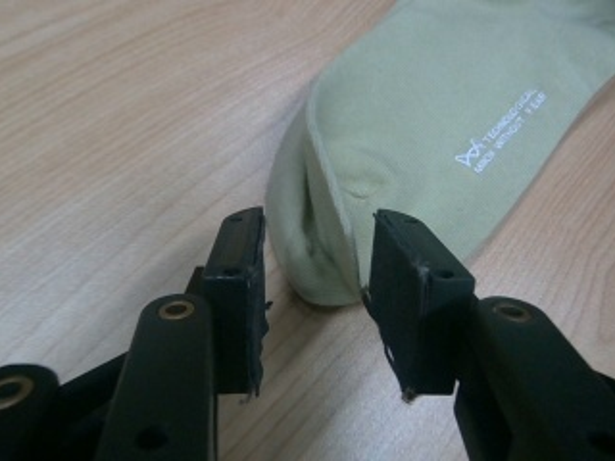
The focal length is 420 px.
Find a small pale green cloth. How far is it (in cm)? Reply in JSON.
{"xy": [446, 102], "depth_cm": 15.3}
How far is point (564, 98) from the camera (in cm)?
15.8
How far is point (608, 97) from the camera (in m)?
0.171
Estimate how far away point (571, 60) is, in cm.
16.6
